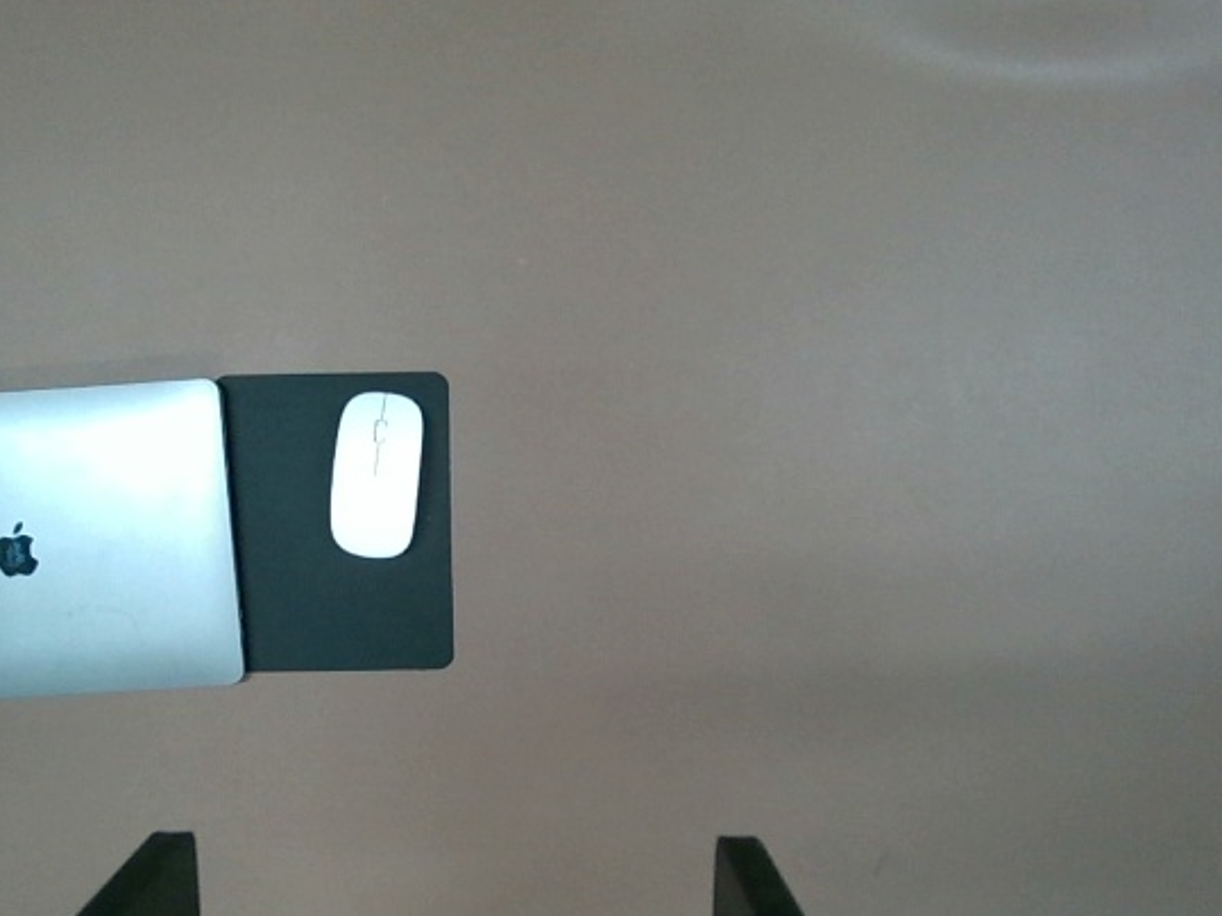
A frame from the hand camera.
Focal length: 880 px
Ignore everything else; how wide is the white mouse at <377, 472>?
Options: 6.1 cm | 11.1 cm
6.1 cm
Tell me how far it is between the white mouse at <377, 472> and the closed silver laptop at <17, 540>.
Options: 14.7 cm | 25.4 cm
25.4 cm
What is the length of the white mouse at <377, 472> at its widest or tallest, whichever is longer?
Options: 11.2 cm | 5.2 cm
11.2 cm
